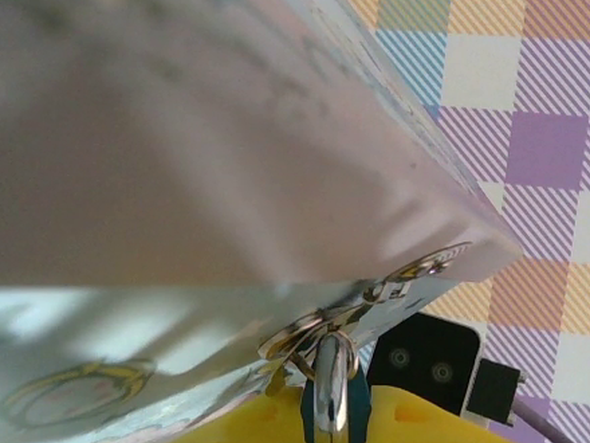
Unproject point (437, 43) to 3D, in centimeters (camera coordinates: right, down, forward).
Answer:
(17.7, -22.0, 63.7)

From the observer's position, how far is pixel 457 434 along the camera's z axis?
2.91 inches

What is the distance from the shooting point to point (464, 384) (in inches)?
8.21

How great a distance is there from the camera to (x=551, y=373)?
0.637 meters

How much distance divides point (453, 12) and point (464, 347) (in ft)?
1.747

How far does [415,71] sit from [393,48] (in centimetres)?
3.9

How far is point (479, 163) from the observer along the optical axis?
63.7 cm

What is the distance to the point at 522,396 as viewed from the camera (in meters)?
0.648

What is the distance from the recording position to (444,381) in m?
0.210

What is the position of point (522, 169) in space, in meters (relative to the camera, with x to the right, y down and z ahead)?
(0.279, -0.063, 0.626)

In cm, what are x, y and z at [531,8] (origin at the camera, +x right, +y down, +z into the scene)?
(28.4, -25.6, 60.9)

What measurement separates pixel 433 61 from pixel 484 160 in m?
0.138

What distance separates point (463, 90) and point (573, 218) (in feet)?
0.675

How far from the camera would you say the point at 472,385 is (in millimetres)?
210

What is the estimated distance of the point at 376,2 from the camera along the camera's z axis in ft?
2.132

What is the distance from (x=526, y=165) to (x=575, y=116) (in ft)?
0.268

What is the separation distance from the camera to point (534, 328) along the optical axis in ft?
2.091
